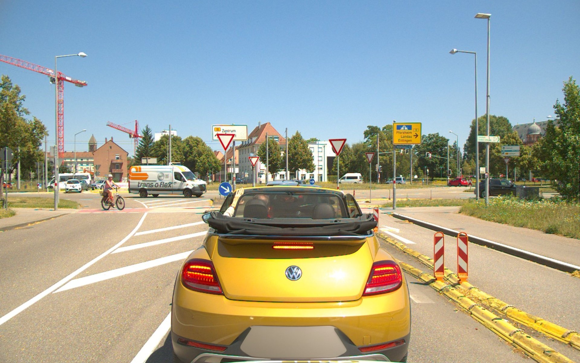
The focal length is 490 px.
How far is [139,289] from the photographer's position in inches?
272

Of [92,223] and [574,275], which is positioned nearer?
[574,275]

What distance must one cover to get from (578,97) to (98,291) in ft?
76.7

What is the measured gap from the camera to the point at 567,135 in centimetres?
2309

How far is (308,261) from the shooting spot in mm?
3378

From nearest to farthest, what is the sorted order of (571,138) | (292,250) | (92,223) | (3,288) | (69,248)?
(292,250), (3,288), (69,248), (92,223), (571,138)

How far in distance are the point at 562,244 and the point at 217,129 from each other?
58.9 feet

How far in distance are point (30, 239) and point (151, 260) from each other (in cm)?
674

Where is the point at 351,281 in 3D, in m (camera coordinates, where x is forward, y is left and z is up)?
(3.31, -0.38, -0.67)

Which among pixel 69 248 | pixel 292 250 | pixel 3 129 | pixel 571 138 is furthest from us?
pixel 3 129

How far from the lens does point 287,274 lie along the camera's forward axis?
3.28m

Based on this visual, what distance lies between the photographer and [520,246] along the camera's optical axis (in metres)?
10.9

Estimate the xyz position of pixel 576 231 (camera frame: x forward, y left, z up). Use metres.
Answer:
(12.28, -7.09, -1.26)

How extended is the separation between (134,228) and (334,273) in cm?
1426

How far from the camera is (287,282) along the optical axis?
3.33 metres

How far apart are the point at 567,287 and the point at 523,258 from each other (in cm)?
282

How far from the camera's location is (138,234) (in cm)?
1422

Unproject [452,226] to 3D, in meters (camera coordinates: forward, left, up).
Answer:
(15.42, -5.00, -1.45)

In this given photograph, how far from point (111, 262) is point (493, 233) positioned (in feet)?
32.0

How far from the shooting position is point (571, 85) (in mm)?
23362

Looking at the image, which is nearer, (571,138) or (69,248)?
(69,248)

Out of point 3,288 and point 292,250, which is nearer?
point 292,250

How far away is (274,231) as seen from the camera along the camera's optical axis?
3627 mm
